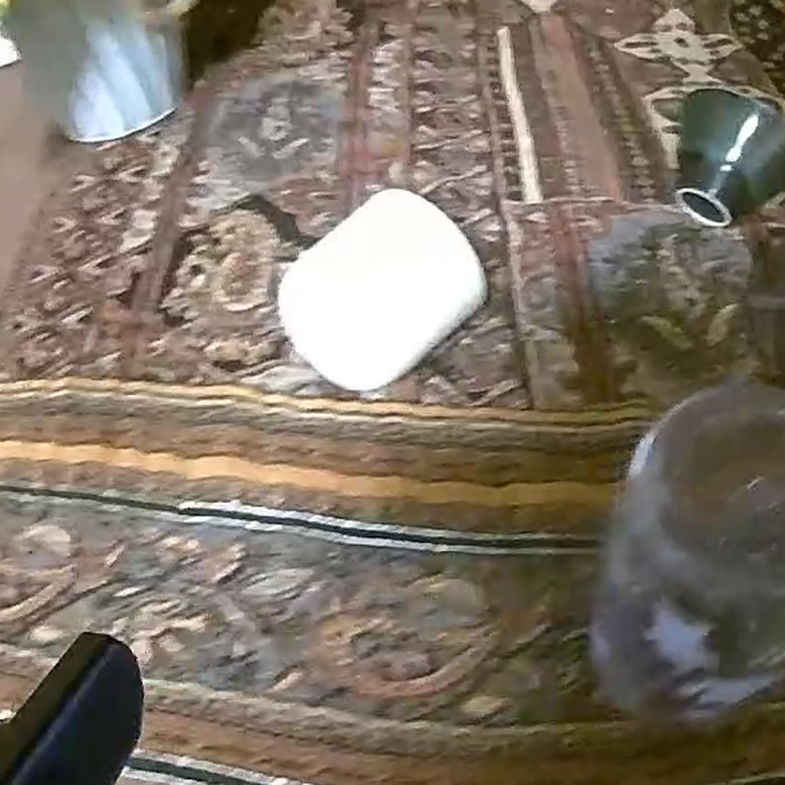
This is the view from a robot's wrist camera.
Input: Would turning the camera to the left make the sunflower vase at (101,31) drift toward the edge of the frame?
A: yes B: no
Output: B
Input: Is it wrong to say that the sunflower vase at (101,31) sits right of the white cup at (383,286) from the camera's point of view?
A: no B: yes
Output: B
